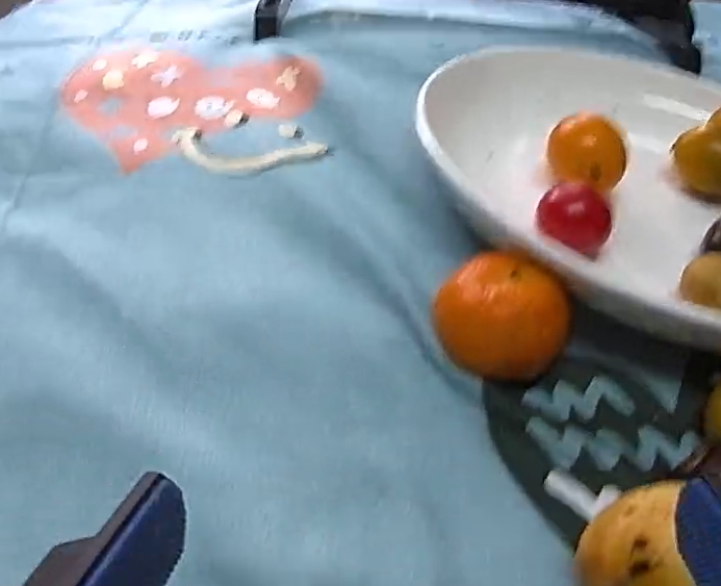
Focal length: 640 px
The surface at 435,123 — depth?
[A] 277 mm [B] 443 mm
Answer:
[A]
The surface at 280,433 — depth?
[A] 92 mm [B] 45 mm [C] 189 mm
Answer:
[C]
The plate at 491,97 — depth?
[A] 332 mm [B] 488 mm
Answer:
[A]
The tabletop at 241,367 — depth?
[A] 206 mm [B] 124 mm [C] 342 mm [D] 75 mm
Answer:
[A]
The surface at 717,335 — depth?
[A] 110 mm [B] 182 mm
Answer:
[B]
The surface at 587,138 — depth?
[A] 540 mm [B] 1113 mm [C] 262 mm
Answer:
[C]
